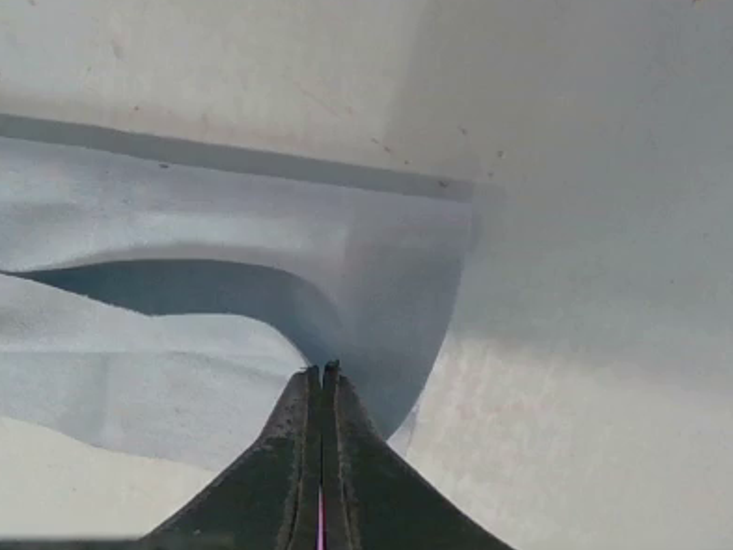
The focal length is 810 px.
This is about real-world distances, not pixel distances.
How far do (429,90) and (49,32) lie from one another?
7.2 centimetres

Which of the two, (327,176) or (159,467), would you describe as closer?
(327,176)

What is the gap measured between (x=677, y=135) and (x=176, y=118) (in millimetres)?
90

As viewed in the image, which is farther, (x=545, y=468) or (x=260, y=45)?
(x=545, y=468)

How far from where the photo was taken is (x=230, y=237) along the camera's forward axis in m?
0.157

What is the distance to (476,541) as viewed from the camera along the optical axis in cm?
7.6

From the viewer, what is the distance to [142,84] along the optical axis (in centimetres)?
15.0

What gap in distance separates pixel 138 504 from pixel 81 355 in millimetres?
44

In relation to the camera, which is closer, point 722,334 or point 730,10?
point 730,10

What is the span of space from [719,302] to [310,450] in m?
0.089

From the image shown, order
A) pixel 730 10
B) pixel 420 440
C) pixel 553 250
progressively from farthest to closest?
pixel 420 440 → pixel 553 250 → pixel 730 10

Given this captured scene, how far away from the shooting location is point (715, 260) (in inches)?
5.85

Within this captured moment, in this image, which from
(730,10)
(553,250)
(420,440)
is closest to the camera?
(730,10)

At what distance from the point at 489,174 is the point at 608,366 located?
46 mm

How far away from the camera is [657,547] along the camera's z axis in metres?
0.180

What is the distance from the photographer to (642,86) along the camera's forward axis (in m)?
0.138

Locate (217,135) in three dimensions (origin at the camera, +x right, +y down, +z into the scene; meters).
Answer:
(-0.028, -0.026, 0.152)

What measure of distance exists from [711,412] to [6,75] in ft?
0.502

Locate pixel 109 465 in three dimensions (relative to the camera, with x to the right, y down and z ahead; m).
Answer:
(-0.062, 0.046, 0.189)

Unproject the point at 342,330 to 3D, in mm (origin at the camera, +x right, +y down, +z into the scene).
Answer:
(-5, 11, 162)

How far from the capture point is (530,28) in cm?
13.7

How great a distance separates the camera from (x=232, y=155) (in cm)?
15.3

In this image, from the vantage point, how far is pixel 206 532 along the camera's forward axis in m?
0.077
